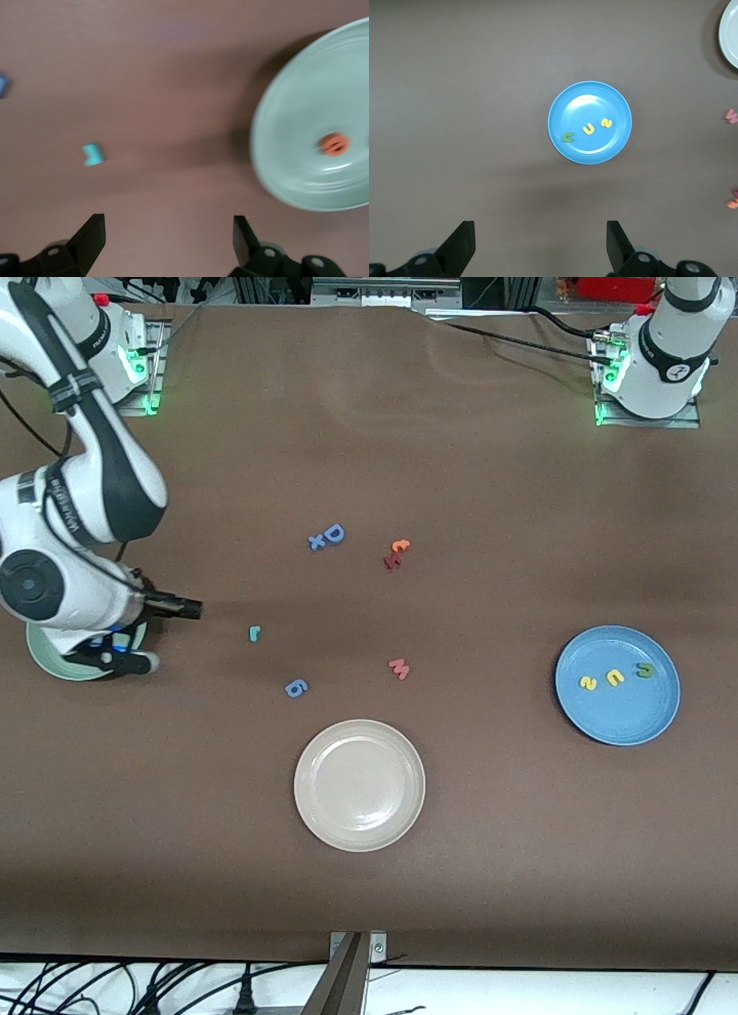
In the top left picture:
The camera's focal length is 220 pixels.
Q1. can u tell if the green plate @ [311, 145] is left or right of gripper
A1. right

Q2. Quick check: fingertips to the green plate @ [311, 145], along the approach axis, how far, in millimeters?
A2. 83 millimeters

